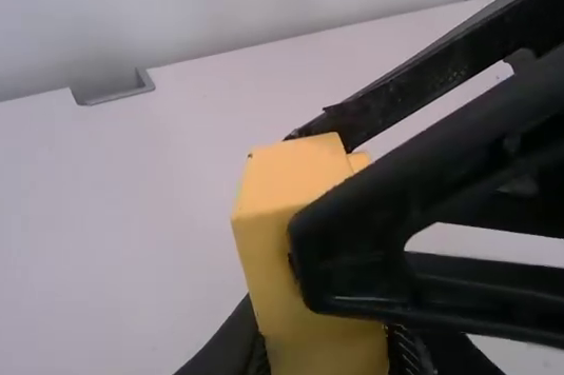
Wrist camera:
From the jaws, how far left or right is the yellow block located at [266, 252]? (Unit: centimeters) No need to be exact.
Left 1 cm.
